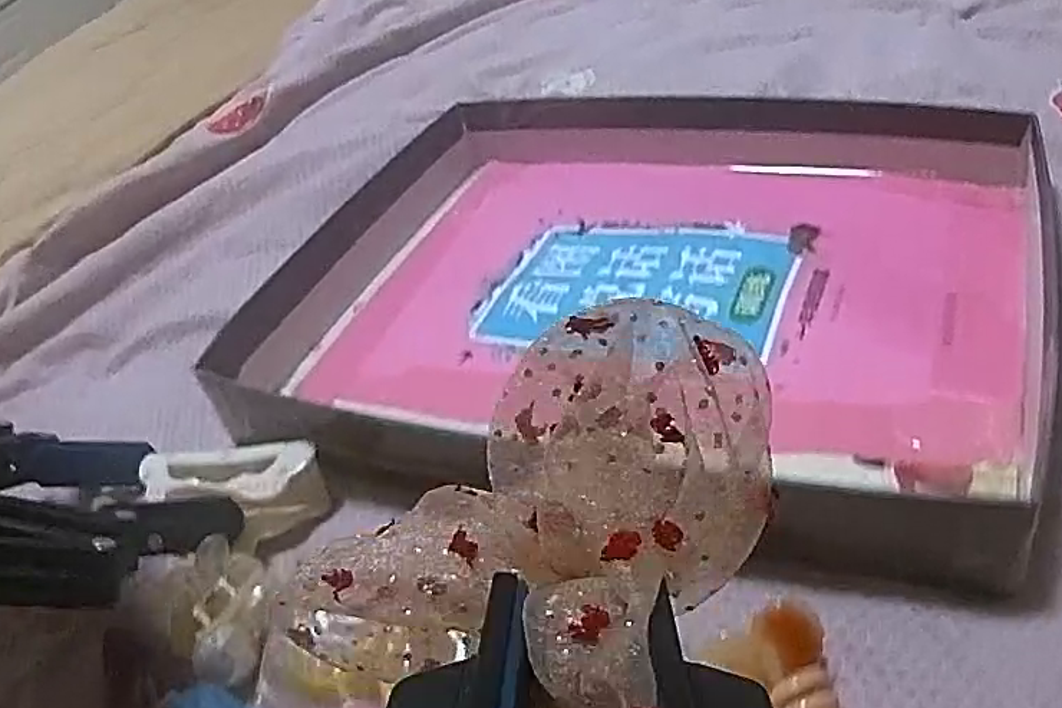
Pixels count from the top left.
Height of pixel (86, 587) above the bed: 6.2 cm
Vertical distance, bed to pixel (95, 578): 6.3 cm
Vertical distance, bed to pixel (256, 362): 1.7 cm
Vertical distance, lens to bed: 21.7 cm
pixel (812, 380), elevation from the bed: 0.0 cm
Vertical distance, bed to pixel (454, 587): 10.4 cm
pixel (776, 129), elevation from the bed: 1.8 cm
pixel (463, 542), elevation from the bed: 10.7 cm
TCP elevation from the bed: 10.5 cm
